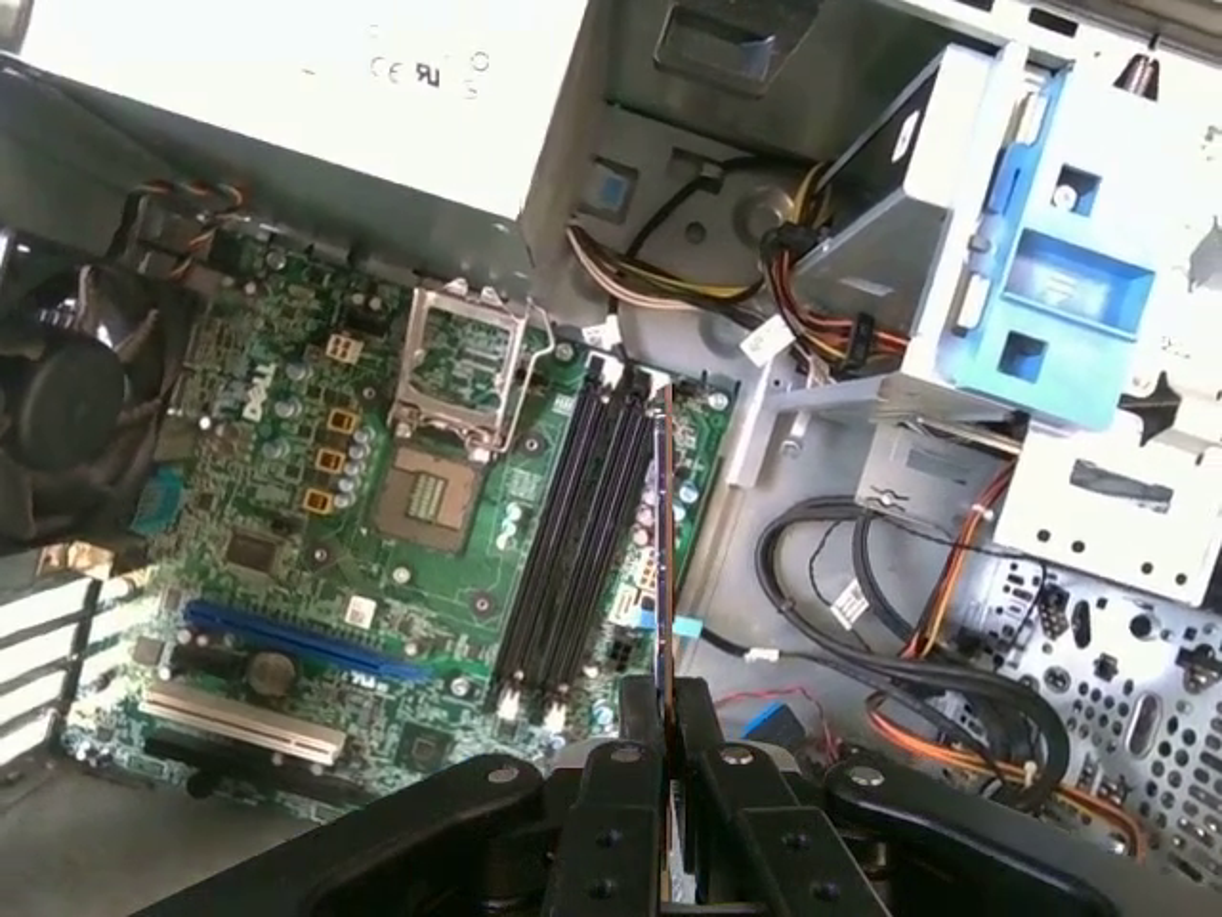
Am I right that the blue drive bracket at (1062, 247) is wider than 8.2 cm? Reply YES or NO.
NO.
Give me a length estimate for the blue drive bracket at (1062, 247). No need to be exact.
8 cm.
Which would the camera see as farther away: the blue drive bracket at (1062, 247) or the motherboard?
The motherboard.
